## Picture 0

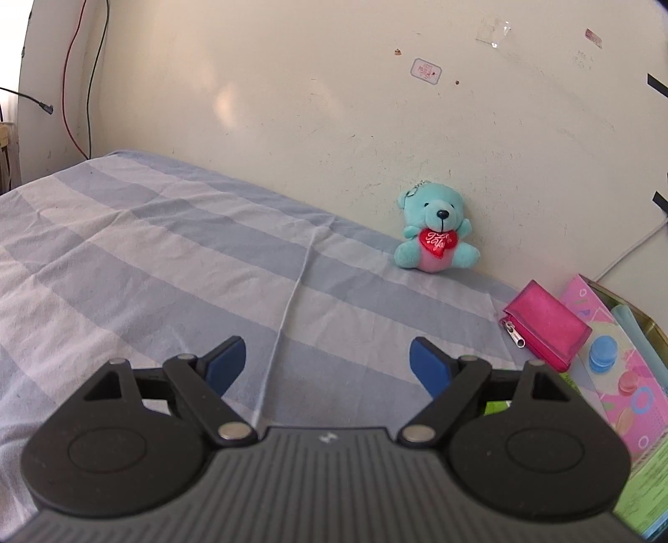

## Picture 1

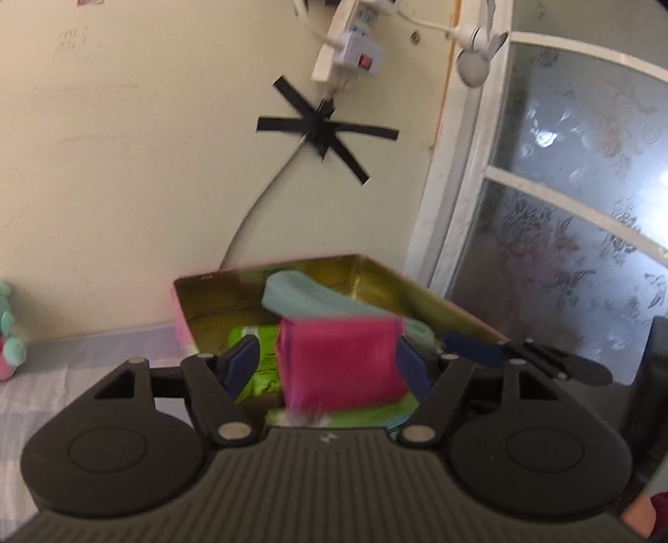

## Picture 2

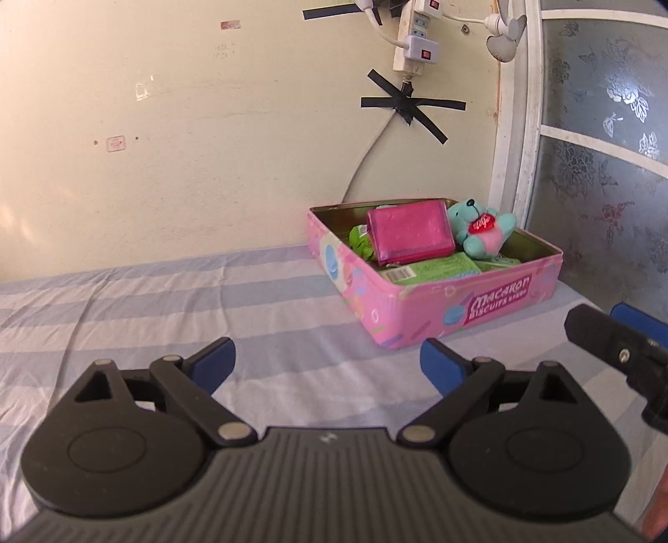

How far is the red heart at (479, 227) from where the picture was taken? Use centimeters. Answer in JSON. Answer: {"estimate_cm": 37.4}
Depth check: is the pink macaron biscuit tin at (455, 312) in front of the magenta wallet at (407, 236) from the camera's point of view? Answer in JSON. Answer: {"estimate": true}
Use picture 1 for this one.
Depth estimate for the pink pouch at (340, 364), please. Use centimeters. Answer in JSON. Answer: {"estimate_cm": 22.0}
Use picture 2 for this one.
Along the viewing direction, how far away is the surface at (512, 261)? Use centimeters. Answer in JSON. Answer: {"estimate_cm": 39.0}
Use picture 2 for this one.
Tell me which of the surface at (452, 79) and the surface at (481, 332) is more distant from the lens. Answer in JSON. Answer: {"estimate": "surface at (452, 79)"}
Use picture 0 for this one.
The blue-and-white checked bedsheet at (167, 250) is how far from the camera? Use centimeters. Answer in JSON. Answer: {"estimate_cm": 23.7}
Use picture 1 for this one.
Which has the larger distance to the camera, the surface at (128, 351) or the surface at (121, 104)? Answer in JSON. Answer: {"estimate": "surface at (128, 351)"}
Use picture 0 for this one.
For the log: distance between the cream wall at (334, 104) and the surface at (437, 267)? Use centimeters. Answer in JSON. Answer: {"estimate_cm": 22.7}
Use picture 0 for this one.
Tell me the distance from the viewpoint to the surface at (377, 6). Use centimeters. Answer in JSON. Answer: {"estimate_cm": 26.3}
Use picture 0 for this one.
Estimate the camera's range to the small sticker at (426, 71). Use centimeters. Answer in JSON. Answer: {"estimate_cm": 29.6}
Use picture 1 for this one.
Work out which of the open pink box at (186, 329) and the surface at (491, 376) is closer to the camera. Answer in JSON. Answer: {"estimate": "surface at (491, 376)"}
